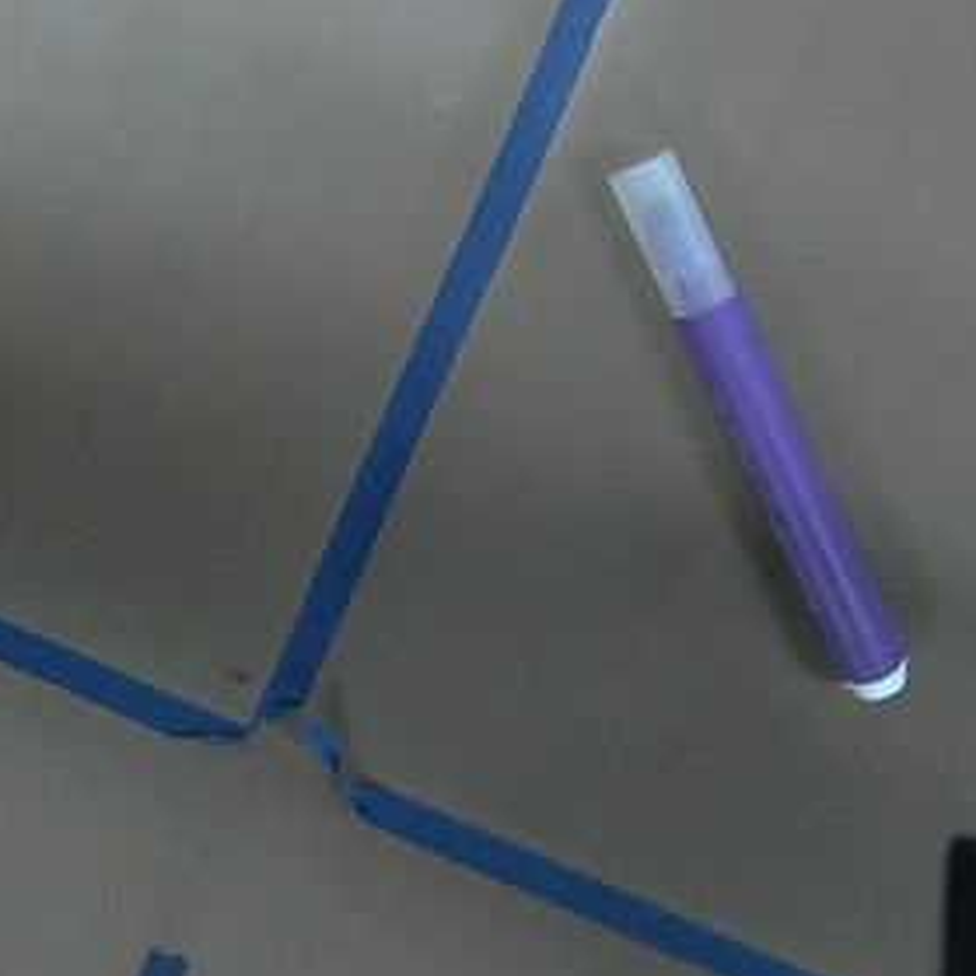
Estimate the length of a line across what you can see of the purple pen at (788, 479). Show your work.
Physical span ≈ 13.4 cm
Edge pixels: (640, 162), (889, 694)
Span in pixels = √((889 − 640)² + (694 − 162)²) = 587 px
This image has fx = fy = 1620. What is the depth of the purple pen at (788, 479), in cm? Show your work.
Depth = focal length × physical span / span in pixels = 1620 × 13.4 / 587 = 37.0 cm
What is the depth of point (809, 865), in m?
0.380
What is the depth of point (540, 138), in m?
0.366
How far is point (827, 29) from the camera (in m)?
0.359
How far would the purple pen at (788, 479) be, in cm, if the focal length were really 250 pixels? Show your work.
Depth = focal length × physical span / span in pixels = 250 × 13.4 / 587 = 5.7 cm
